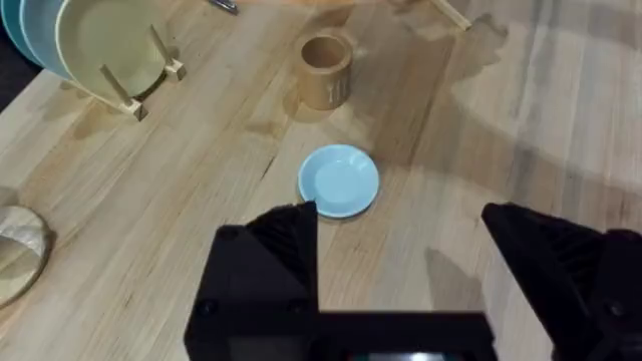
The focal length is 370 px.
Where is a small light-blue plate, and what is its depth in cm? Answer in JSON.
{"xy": [339, 181], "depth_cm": 36.3}
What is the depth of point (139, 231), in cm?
34.8
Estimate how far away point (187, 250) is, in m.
0.339
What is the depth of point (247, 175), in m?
0.372
